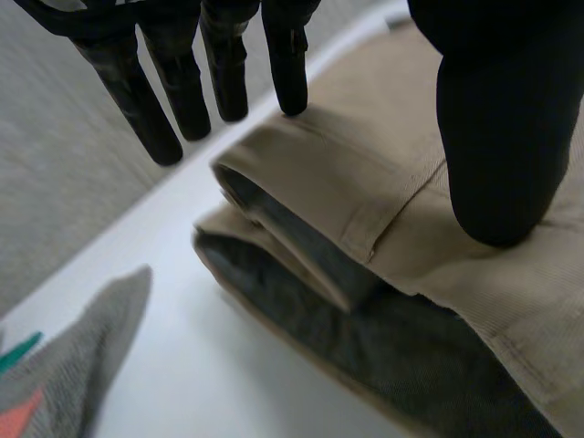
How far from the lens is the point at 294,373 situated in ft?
0.62

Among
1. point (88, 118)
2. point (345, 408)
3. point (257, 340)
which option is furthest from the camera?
point (88, 118)

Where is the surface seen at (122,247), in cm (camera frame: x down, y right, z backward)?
(3.2, -21.2, -44.5)

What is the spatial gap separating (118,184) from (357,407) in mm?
501

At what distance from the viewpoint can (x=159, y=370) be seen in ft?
0.76

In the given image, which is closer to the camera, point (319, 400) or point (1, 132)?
point (319, 400)

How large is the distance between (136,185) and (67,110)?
0.14m

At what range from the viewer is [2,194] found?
0.46 meters

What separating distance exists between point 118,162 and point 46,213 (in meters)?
0.12

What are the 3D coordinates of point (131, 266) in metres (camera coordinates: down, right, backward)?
(0.048, -0.171, -0.380)

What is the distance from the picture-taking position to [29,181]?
47.2 cm

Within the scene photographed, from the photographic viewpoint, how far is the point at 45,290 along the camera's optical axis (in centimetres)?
47.5

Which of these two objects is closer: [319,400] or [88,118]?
[319,400]

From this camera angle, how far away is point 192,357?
0.23 metres

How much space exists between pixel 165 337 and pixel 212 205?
0.18 m

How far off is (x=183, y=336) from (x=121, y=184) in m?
0.38

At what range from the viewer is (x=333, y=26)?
28.72 inches

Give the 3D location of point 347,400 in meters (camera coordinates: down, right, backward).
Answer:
(0.083, 0.025, -0.166)

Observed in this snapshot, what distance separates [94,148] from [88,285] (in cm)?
21.1

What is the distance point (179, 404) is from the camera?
0.20m

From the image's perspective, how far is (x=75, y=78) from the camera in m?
0.49

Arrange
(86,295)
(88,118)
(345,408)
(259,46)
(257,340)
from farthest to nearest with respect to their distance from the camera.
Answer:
(259,46) > (88,118) > (86,295) > (257,340) > (345,408)
